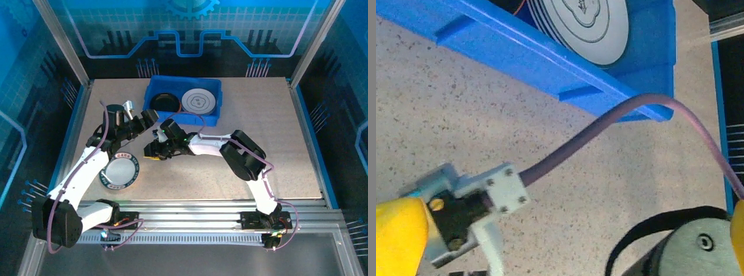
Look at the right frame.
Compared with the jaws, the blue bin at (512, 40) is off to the left.
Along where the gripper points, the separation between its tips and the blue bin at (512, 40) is 18 cm.
